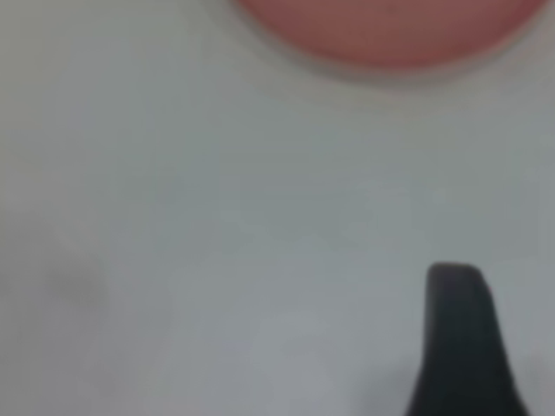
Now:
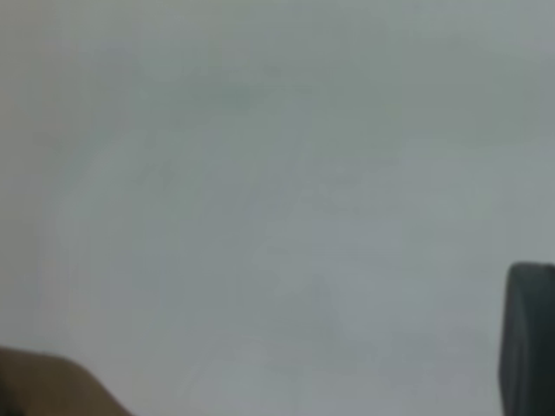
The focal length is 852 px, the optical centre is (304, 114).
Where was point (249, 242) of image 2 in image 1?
[177, 364]
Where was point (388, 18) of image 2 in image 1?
[354, 112]
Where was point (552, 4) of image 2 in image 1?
[536, 113]
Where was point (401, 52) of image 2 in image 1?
[364, 153]
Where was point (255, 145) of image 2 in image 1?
[193, 248]
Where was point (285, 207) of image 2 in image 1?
[221, 325]
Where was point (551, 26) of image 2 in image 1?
[532, 138]
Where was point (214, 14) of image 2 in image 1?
[160, 88]
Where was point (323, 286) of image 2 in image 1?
out of view
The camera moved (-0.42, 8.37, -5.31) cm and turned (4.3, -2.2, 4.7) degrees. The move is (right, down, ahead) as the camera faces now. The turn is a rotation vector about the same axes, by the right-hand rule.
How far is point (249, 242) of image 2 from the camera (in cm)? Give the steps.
Match in image 1: (177, 364)
Lens distortion: small
With the camera's turn undone = (177, 364) rotated by (-4.3, 2.2, -4.7) degrees = (231, 442)
Disparity in y = 442 - 242 = 200 px
Pixels from centre = 442 - 114 = 328 px
Depth = (focal length · move down - pixels from centre · move ahead) / disparity = (852 · 8.37 - 328 · (-5.31)) / 200 = (7131.24 - (-1741.68)) / 200 = 8872.92 / 200 = 44.4 cm
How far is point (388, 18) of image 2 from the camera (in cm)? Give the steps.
Match in image 1: (354, 112)
Lens distortion: small
With the camera's turn undone = (354, 112) rotated by (-4.3, 2.2, -4.7) degrees = (389, 171)
Disparity in y = 171 - 18 = 153 px
Pixels from centre = 171 - 114 = 57 px
Depth = (focal length · move down - pixels from centre · move ahead) / disparity = (852 · 8.37 - 57 · (-5.31)) / 153 = (7131.24 - (-302.67)) / 153 = 7433.91 / 153 = 48.6 cm
